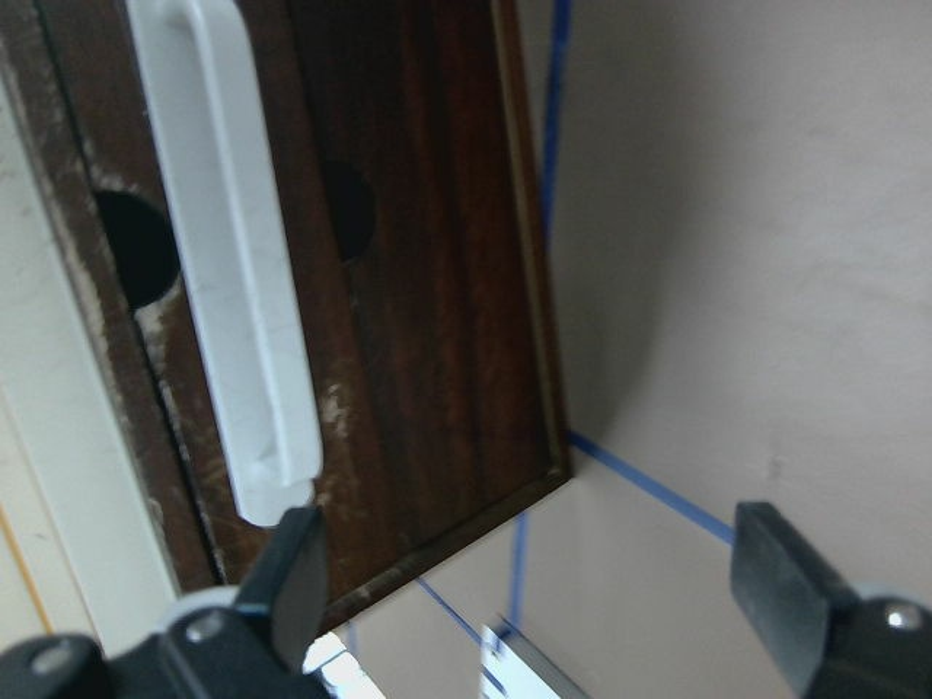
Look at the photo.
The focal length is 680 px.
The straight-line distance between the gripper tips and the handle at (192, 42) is 7 in.
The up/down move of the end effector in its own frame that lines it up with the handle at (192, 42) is 5 in up.
